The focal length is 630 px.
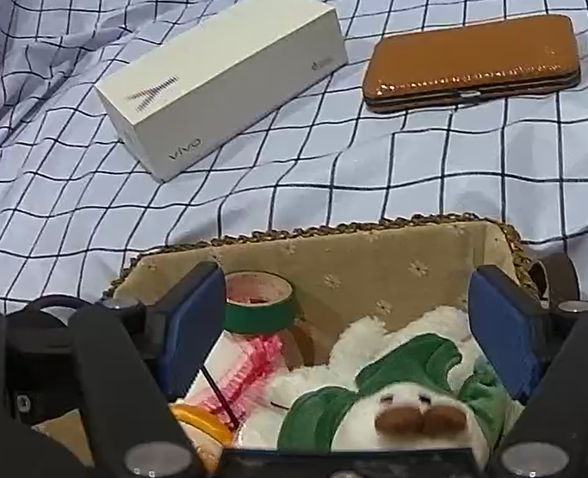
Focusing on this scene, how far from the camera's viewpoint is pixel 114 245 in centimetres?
42.4

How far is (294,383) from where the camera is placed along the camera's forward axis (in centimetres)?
30.7

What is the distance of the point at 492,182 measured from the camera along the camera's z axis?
34.5cm

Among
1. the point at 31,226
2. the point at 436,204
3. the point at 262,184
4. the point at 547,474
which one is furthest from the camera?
the point at 31,226

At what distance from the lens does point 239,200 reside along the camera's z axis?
401 millimetres

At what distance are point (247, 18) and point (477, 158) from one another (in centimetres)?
23.8

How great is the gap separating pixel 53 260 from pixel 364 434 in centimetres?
30.9

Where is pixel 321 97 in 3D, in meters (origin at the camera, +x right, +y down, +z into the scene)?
(0.020, -0.105, 0.475)

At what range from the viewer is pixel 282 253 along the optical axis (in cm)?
37.0

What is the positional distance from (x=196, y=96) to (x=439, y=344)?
0.868 feet

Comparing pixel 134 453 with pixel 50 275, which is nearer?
pixel 134 453

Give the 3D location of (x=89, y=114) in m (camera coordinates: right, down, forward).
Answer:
(-0.189, -0.108, 0.562)

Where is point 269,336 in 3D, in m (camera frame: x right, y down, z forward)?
(-0.014, 0.052, 0.343)

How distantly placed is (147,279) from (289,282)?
3.53 inches

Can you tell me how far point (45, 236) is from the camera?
1.552 ft

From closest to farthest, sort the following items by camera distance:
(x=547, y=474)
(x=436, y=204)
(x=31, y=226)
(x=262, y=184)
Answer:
(x=547, y=474) → (x=436, y=204) → (x=262, y=184) → (x=31, y=226)

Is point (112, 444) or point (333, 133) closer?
point (112, 444)

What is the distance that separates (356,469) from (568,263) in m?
0.21

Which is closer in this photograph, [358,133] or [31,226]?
[358,133]

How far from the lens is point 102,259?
1.383ft

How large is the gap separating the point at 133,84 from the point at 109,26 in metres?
0.25

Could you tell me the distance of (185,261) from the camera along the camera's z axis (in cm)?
39.0

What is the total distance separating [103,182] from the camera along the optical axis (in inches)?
18.96
